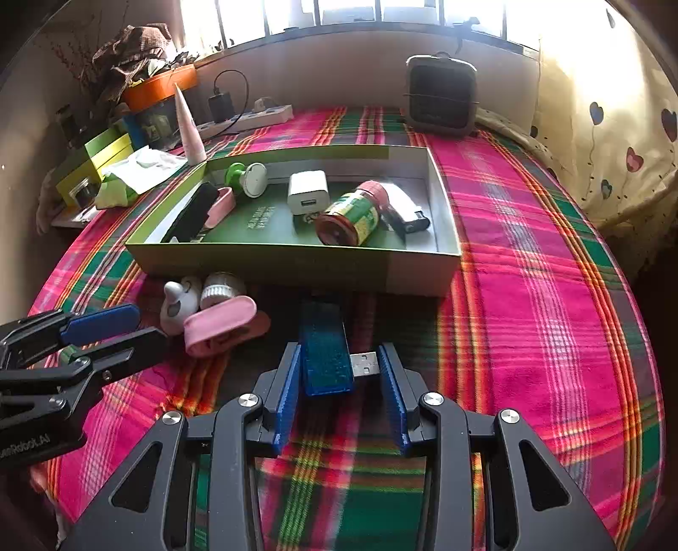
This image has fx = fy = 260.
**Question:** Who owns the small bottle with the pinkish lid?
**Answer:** The photo can't tell us who owns it.

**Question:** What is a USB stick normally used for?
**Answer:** It is normally used for storing computer files and moving them between devices.

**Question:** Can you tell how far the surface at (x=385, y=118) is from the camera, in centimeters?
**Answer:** 40.8 centimeters.

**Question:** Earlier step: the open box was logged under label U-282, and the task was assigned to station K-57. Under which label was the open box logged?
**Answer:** U-282

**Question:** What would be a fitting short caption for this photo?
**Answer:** Robot grippers at a tartan-covered table

